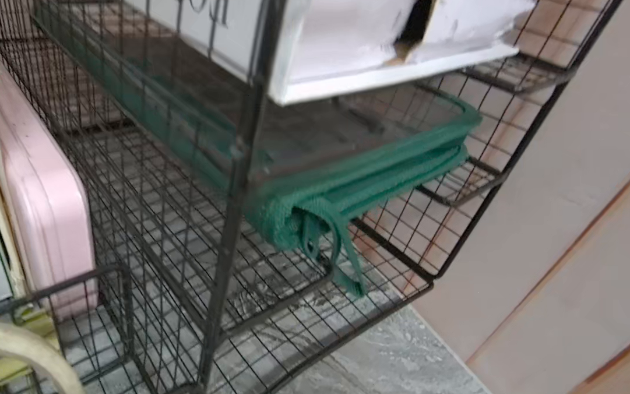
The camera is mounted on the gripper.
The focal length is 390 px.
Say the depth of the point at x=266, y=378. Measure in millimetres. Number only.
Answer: 221
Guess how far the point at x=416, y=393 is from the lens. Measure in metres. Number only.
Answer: 0.252
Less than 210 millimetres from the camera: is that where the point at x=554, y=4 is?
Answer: No.
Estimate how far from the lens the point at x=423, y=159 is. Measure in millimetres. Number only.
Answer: 242
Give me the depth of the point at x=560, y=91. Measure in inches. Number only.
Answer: 10.2
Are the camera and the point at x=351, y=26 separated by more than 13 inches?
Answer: No.
